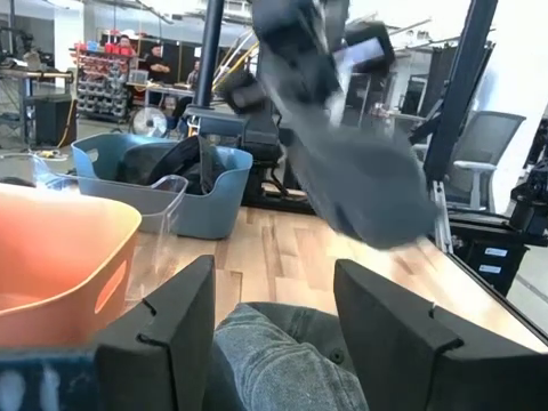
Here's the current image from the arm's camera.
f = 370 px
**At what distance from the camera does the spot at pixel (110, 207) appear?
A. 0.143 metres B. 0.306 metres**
B.

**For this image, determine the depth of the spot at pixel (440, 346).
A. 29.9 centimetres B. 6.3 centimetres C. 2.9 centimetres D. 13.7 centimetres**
B.

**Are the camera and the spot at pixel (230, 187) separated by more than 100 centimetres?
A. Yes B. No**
B.

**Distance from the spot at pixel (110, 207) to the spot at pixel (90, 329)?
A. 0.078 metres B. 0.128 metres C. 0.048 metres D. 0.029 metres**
B.

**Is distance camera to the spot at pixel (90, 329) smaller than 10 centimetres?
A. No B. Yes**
A.

